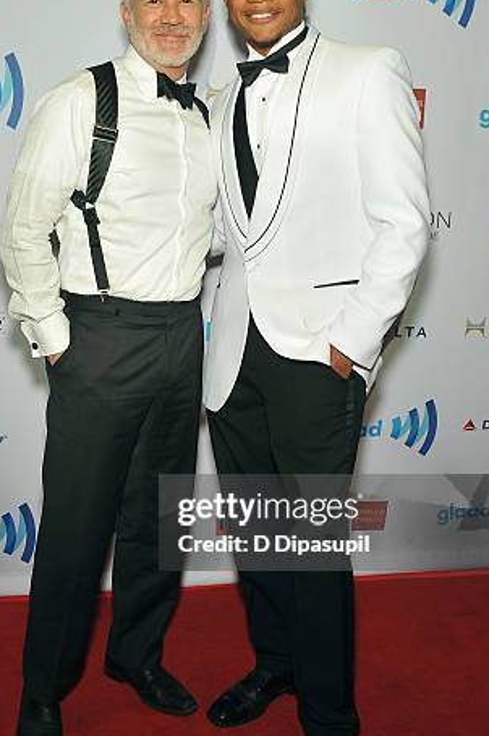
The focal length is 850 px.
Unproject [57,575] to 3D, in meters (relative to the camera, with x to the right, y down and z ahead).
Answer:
(-0.49, 0.54, 2.23)

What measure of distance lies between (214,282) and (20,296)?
3.32ft

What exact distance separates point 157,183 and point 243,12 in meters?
0.45

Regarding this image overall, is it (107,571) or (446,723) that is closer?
(446,723)

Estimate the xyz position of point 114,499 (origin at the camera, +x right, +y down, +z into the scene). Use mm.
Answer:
(-345, 347, 2255)

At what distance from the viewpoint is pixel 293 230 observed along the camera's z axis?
6.57 feet

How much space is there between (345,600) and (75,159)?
1248 millimetres

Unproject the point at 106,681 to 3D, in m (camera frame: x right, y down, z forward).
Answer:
(-0.42, 0.95, 2.59)

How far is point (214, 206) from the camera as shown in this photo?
2293mm

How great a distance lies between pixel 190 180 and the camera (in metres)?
2.14

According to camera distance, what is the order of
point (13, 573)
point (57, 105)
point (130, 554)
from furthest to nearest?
point (13, 573) → point (130, 554) → point (57, 105)

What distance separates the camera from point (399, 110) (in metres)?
1.90

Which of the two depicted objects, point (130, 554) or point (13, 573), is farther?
point (13, 573)

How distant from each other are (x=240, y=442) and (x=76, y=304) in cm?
56

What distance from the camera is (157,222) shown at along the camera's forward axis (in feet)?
6.89

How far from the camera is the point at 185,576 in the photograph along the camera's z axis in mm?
3221

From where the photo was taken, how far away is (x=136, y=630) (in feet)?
8.17

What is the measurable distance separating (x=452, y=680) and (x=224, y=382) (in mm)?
1230

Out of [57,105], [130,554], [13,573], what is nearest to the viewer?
[57,105]

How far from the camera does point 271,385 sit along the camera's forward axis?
2.08 metres

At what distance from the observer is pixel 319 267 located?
6.61 ft

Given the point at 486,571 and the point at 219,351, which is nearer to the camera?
the point at 219,351

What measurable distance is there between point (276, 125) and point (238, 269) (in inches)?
14.5
